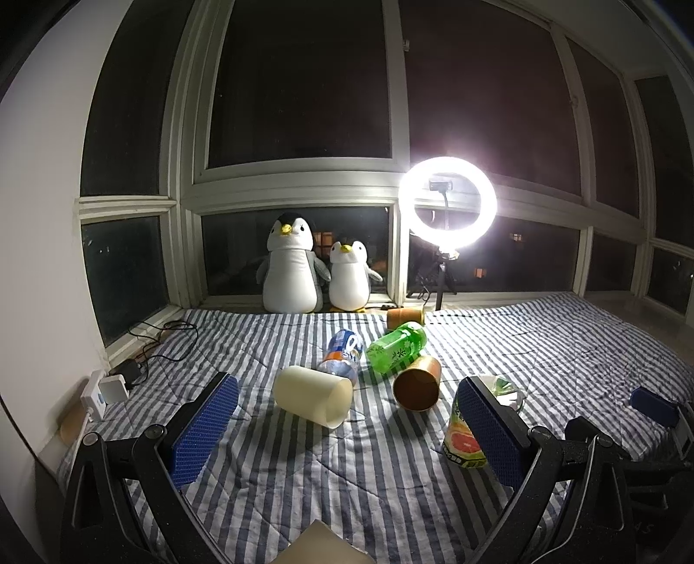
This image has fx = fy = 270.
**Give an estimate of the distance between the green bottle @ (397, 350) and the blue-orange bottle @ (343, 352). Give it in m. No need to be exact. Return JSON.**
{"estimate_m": 0.11}

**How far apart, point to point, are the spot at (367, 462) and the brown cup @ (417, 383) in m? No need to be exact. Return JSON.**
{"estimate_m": 0.16}

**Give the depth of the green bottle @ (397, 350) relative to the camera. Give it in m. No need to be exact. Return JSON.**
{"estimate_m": 0.48}

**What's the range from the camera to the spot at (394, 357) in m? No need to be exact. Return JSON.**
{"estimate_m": 0.47}

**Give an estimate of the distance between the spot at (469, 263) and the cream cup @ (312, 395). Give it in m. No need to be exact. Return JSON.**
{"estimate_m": 0.78}

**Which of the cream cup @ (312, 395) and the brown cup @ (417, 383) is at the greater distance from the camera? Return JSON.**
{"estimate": "brown cup"}

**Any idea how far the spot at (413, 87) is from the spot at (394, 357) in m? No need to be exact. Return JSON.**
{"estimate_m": 0.84}

